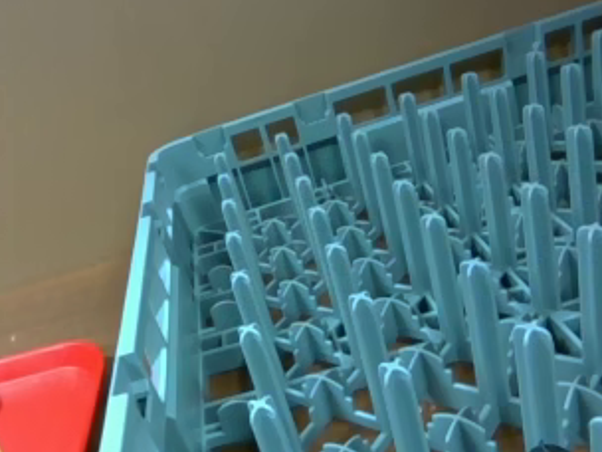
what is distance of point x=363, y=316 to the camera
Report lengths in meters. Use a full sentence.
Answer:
The range from the camera to point x=363, y=316 is 0.353 meters.
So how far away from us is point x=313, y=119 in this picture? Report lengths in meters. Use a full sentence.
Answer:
Along the camera's viewing axis, point x=313, y=119 is 0.577 meters out.
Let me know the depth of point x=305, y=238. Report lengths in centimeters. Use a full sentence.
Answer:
Measured from the camera, point x=305, y=238 is 53.5 centimeters away.
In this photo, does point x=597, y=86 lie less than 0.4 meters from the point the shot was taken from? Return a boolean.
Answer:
False
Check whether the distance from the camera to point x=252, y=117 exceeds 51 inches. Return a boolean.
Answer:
False
